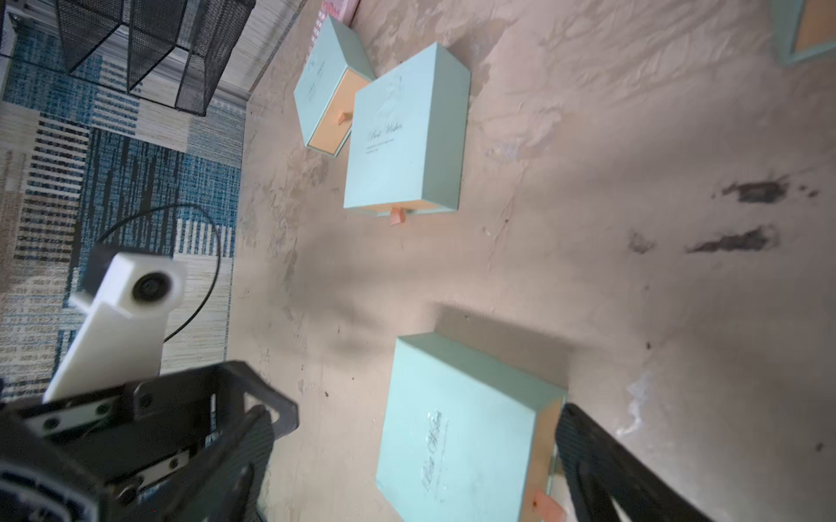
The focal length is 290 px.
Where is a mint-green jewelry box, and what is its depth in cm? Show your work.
Location: (338, 71)
Edges: (307, 146), (355, 34)
Size in the image = sqrt((355 - 307)^2 + (146 - 34)^2) = 122 px
Real size: about 12.2 cm
Distance = focal length * real size / size in the image = 290 * 12.2 / 122 = 29.0 cm
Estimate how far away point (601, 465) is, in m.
0.074
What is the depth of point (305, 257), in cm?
38.1
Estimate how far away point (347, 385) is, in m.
0.284
